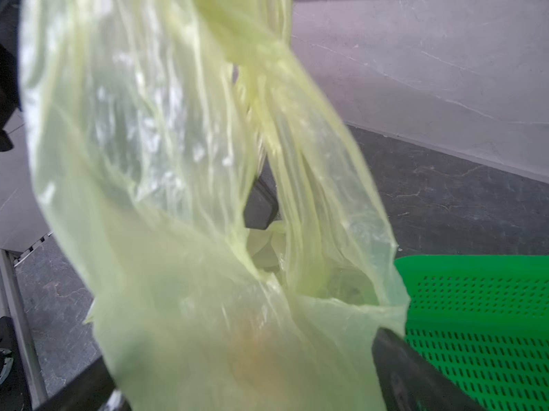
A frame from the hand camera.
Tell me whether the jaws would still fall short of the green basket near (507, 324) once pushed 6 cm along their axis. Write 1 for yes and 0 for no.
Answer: 1
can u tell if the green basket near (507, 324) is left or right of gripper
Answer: Right.
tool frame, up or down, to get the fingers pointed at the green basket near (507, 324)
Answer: Down.
